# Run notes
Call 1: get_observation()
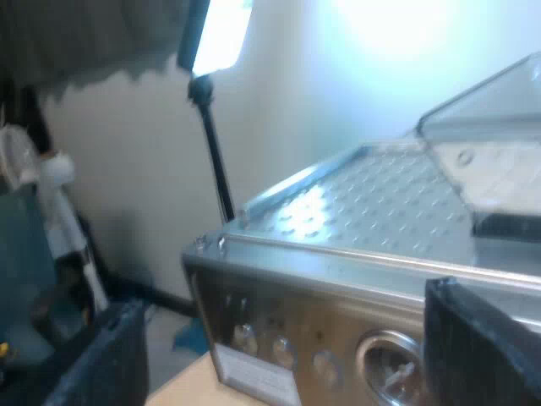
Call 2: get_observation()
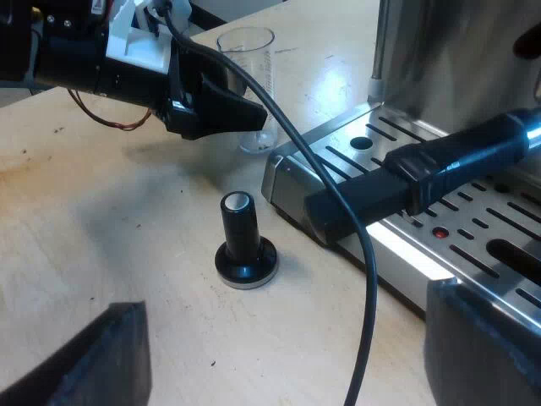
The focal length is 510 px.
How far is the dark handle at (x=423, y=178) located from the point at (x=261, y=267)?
0.2 meters

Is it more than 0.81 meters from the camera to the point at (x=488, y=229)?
nope

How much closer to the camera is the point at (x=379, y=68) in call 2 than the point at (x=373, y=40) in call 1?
0.7 meters

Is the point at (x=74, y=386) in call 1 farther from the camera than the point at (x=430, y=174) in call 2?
nope

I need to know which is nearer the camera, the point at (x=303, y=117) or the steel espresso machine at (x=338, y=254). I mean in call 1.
the steel espresso machine at (x=338, y=254)

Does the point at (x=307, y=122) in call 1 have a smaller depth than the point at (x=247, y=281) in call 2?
nope

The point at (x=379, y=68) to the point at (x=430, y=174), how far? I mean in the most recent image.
0.2 meters

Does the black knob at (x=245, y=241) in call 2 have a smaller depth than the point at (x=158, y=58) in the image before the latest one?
yep

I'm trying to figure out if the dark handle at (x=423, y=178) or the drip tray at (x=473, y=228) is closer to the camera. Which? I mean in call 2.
the dark handle

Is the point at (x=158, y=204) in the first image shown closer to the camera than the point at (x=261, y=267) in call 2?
nope

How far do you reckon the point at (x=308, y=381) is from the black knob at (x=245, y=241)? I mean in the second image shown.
0.1 meters

